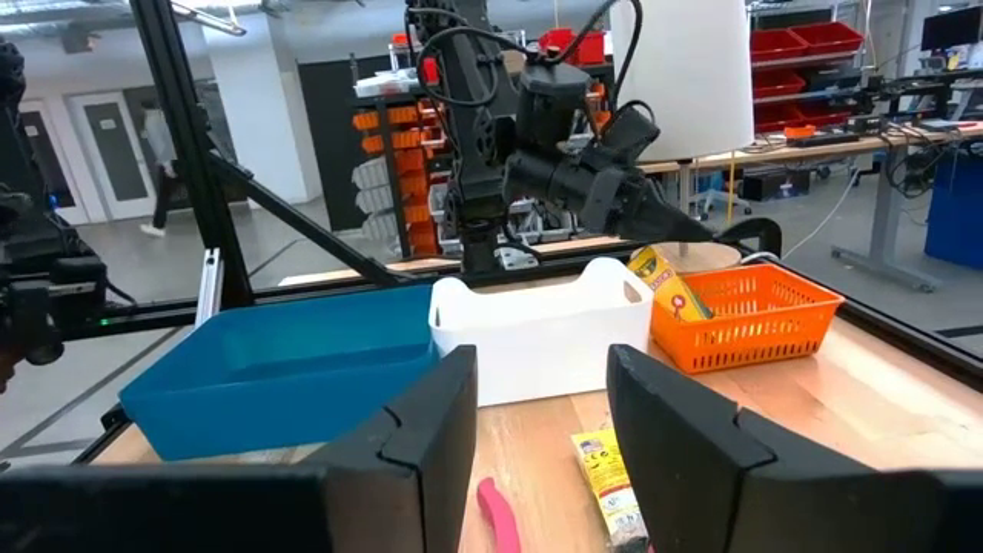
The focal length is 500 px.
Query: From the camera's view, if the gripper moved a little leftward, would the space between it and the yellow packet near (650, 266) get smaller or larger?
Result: Larger
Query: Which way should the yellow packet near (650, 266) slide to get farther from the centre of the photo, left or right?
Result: Right
